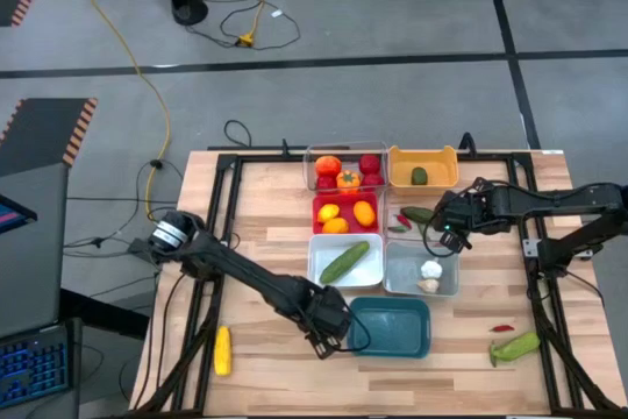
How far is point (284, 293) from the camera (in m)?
0.68
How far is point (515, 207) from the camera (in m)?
0.68
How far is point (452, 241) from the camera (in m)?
0.86
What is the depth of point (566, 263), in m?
0.89
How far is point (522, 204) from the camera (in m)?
0.68
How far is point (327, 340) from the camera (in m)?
0.81
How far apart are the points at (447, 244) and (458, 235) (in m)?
0.04
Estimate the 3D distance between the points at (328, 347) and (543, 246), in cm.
57.0
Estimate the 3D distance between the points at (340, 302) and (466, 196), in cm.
38.6
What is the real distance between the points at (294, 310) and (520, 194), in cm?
46.9
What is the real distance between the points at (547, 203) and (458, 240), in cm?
23.5
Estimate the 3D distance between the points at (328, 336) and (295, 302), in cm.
17.7
